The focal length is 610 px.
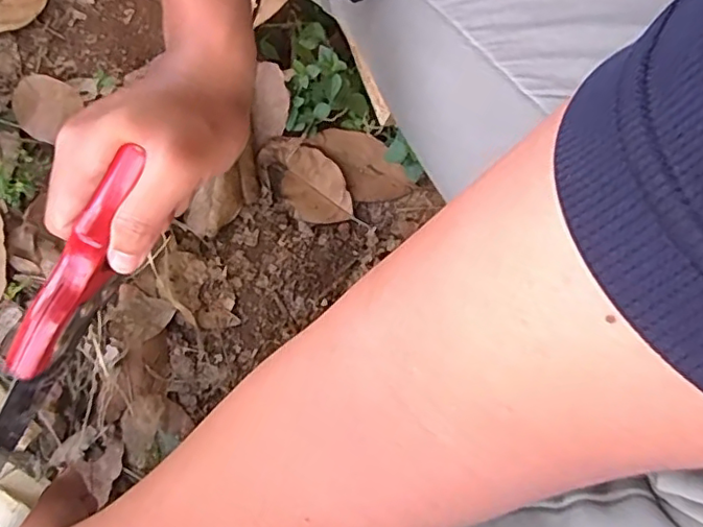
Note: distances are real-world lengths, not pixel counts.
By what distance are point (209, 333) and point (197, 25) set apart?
0.336m

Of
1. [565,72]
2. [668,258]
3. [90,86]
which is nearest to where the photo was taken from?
[668,258]

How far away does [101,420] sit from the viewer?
0.501m

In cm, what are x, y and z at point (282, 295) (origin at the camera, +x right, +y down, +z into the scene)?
(-6.8, 3.0, 57.9)

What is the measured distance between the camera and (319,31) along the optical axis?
58.2 centimetres

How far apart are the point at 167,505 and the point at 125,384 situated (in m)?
0.291

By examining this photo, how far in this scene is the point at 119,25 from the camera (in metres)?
0.609

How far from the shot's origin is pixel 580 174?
0.474 ft

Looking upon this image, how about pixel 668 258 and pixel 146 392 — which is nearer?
pixel 668 258

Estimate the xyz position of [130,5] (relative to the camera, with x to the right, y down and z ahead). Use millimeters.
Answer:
(-240, -281, 612)

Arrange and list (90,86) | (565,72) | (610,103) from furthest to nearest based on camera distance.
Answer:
(90,86) → (565,72) → (610,103)

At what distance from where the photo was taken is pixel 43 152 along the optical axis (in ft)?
1.775

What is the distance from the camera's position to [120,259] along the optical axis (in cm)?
27.7

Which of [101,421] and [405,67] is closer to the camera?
[405,67]

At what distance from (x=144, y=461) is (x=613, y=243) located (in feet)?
1.523

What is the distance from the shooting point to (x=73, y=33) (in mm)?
595

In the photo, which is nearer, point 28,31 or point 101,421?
point 101,421

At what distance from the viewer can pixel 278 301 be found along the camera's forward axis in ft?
1.892

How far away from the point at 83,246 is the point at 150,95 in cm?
7.9

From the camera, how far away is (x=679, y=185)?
126mm

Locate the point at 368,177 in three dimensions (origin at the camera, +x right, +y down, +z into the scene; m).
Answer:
(0.013, -0.085, 0.608)

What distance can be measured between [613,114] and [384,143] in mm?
469

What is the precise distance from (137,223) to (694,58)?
0.684ft
